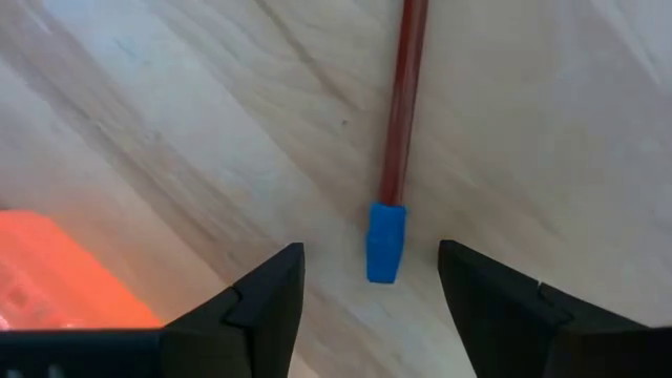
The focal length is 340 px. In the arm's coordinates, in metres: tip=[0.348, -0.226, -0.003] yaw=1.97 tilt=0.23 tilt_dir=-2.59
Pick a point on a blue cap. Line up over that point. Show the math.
Blue cap: at (383, 244)
Going straight down, the gripper lands at: (370, 251)
Offset right in the image ~ 0.004 m
Offset up in the image ~ 0.003 m
Image right, in the arm's axes = (cos(yaw), sin(yaw)) = (cos(1.97), sin(1.97)) = (-0.389, 0.921)
Image up, in the arm's axes = (-sin(yaw), cos(yaw)) = (-0.921, -0.389)
Move = offset right * image right + offset up * image up = 0.004 * (-0.389, 0.921) + 0.003 * (-0.921, -0.389) = (-0.004, 0.003) m
Goal = tip + move = (0.348, -0.226) + (-0.004, 0.003) = (0.344, -0.223) m
Length of the move = sqrt((-0.004)**2 + 0.003**2) = 0.005 m
Lined up before the move (within 0.02 m)? 0.005 < 0.02, so yes
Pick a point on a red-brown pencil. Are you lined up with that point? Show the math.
Red-brown pencil: at (404, 105)
Going straight down, the gripper lands at: (370, 251)
Offset right in the image ~ 0.011 m
Offset up in the image ~ 0.045 m
Image right, in the arm's axes = (cos(yaw), sin(yaw)) = (cos(1.97), sin(1.97)) = (-0.389, 0.921)
Image up, in the arm's axes = (-sin(yaw), cos(yaw)) = (-0.921, -0.389)
Move = offset right * image right + offset up * image up = 0.011 * (-0.389, 0.921) + 0.045 * (-0.921, -0.389) = (-0.046, -0.007) m
Goal = tip + move = (0.348, -0.226) + (-0.046, -0.007) = (0.302, -0.233) m
Length of the move = sqrt((-0.046)**2 + (-0.007)**2) = 0.047 m
Lined up (within 0.02 m)? 0.047 >= 0.02, so no
